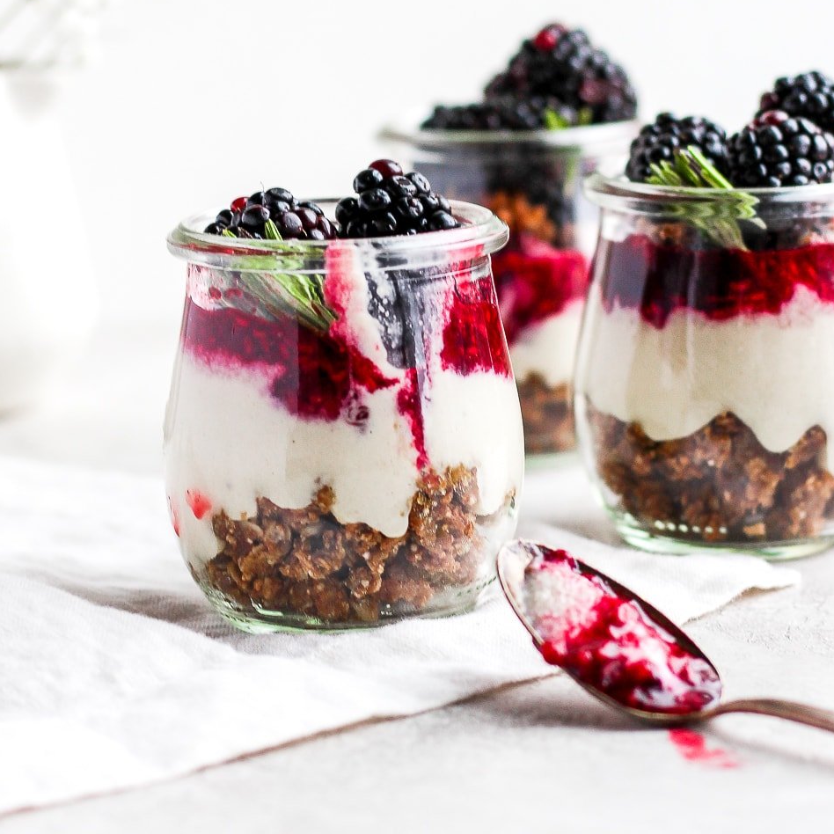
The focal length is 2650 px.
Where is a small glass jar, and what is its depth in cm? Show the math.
Location: (343, 424)
Opposite edges: (327, 202), (327, 627)
Size in pixels = 627 − 202 = 425 px
Actual size ≈ 8.3 cm
Depth = focal length × actual size / size in pixels = 2650 × 8.3 / 425 = 51.8 cm
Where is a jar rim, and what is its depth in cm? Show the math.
Location: (314, 250)
Opposite edges: (169, 247), (508, 234)
Size in pixels = √((508 − 169)² + (247 − 234)²) = 339 px
Actual size ≈ 6.6 cm
Depth = focal length × actual size / size in pixels = 2650 × 6.6 / 339 = 51.6 cm
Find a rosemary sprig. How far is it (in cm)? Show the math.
Location: (715, 200)
Opposite edges: (654, 161), (743, 240)
Size in pixels = √((743 − 654)² + (240 − 161)²) = 119 px
Actual size ≈ 2.5 cm
Depth = focal length × actual size / size in pixels = 2650 × 2.5 / 119 = 55.7 cm
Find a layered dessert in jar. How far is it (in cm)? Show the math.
Location: (743, 331)
Opposite edges: (720, 545), (781, 79)
Size in pixels = √((781 − 720)² + (545 − 79)²) = 470 px
Actual size ≈ 9.9 cm
Depth = focal length × actual size / size in pixels = 2650 × 9.9 / 470 = 55.8 cm
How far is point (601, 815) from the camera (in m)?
0.457
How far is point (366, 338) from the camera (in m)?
0.506
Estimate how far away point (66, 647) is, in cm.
51.0
